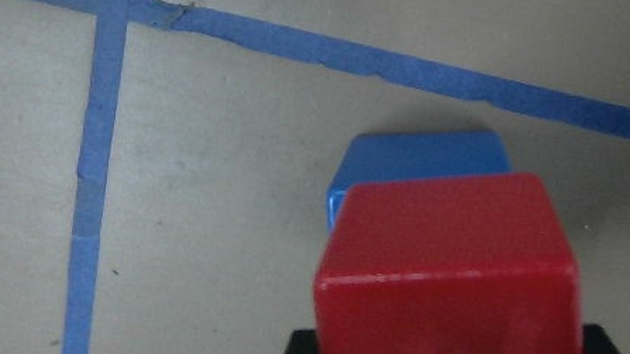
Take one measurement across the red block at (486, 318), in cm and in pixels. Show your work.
Real size: about 4.8 cm
Endpoints: (317, 318), (579, 318)
Size in pixels = 579 - 317 = 262 px
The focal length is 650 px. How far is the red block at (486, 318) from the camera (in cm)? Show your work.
Distance from the camera = focal length * real size / size in pixels = 650 * 4.8 / 262 = 11.9 cm
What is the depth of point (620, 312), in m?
0.23
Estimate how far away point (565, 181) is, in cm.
21.6
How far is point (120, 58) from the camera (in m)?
0.21
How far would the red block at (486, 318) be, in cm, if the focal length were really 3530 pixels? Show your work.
Distance from the camera = focal length * real size / size in pixels = 3530 * 4.8 / 262 = 64.7 cm
